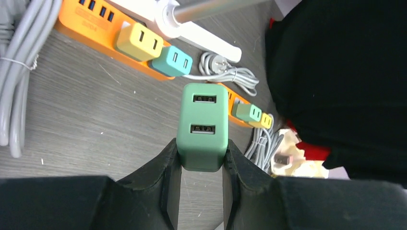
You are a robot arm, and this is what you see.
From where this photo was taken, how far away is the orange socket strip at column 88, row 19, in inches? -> 8.8
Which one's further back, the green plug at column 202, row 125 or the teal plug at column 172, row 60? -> teal plug
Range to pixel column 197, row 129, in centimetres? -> 10.4
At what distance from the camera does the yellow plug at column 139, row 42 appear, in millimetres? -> 222
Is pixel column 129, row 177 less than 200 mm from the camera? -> Yep
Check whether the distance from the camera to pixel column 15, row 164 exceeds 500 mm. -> Nope
